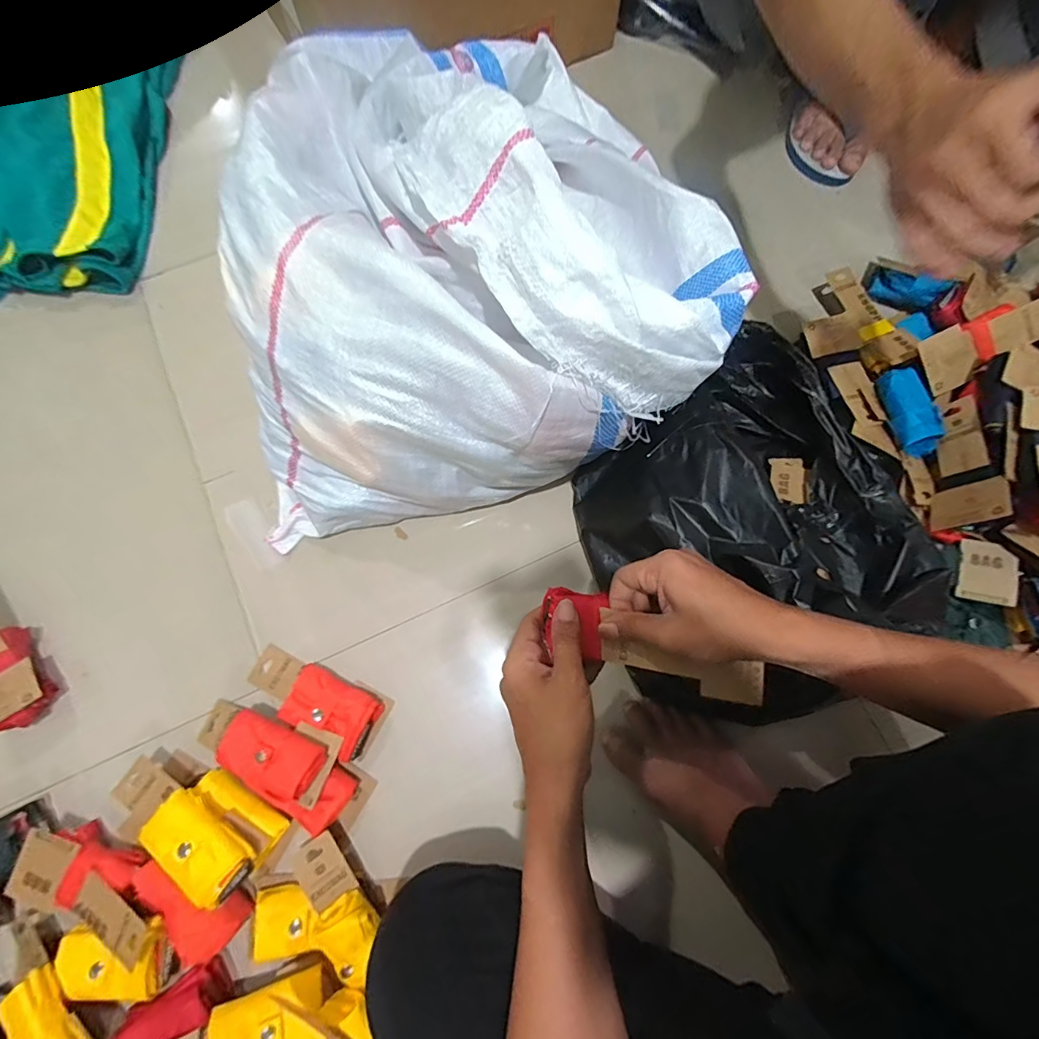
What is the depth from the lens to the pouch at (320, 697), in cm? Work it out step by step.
Edge pixels: (253, 666), (375, 737)
True size across the view: about 15.6 cm
Size in pixels = sqrt((375 - 253)^2 + (737 - 666)^2) = 141 px
Focal length: about 470 px
Depth = focal length * true size / size in pixels = 470 * 15.6 / 141 = 52.0 cm
